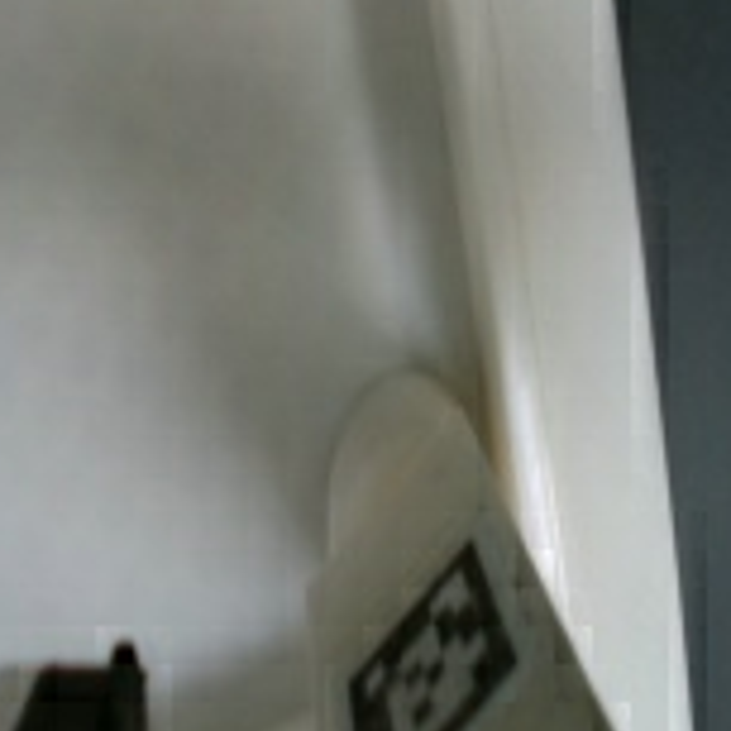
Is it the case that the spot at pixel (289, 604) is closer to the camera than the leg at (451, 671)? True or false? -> false
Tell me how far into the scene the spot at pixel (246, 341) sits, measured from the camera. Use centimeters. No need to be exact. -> Roughly 15 centimeters from the viewpoint.
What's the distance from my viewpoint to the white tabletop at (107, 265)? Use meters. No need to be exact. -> Approximately 0.15 meters.
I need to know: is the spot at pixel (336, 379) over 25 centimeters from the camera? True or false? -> false
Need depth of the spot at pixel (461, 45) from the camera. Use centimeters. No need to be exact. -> The spot at pixel (461, 45) sits about 12 centimeters away.
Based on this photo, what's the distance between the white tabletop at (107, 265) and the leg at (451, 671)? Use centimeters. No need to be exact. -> Approximately 9 centimeters.
